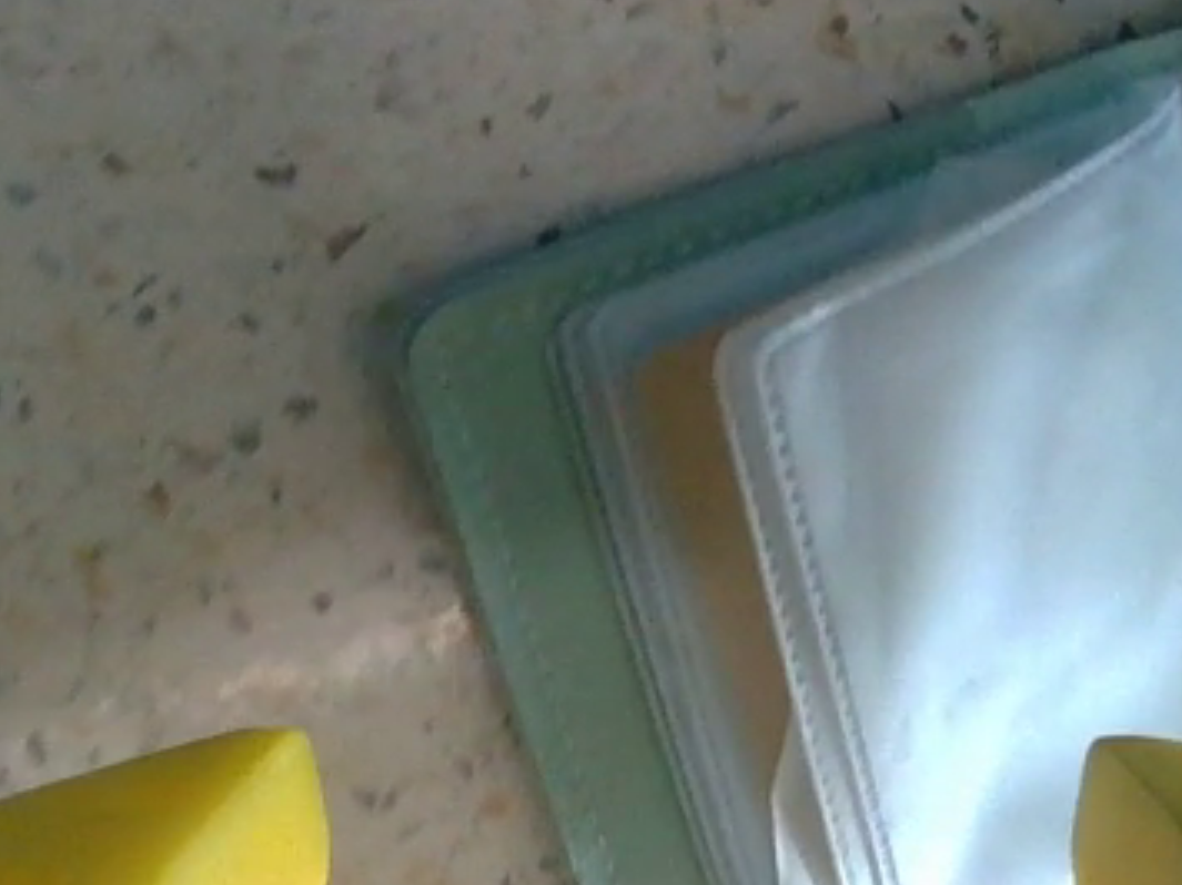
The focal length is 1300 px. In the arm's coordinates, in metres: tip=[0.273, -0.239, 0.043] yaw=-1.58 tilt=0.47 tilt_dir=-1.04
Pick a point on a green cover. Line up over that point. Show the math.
Green cover: at (474, 374)
Spot straight below the gripper: (561, 613)
Error right in the picture ≈ -0.007 m
Error up in the picture ≈ 0.025 m
Picture right, in the arm's axes = (cos(yaw), sin(yaw)) = (cos(-1.58), sin(-1.58)) = (-0.009, -1.000)
Picture up, in the arm's axes = (-sin(yaw), cos(yaw)) = (1.000, -0.009)
Move = error right * picture right + error up * picture up = -0.007 * (-0.009, -1.000) + 0.025 * (1.000, -0.009) = (0.025, 0.007) m
Target = tip + move = (0.273, -0.239) + (0.025, 0.007) = (0.298, -0.232) m
Distance to move = sqrt(0.025^2 + 0.007^2) = 0.026 m
Lined up already (within 0.02 m)? 0.026 >= 0.02, so no
